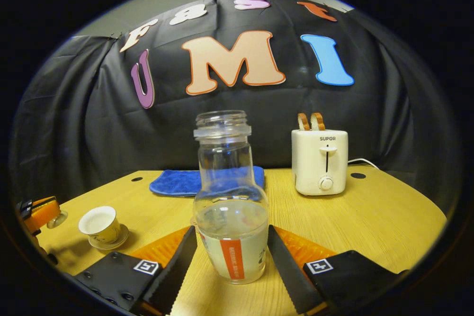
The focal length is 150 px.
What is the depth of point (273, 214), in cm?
26.4
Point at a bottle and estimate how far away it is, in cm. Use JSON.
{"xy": [231, 203], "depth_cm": 9.4}
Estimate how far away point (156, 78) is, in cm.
46.4
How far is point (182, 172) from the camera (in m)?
0.52
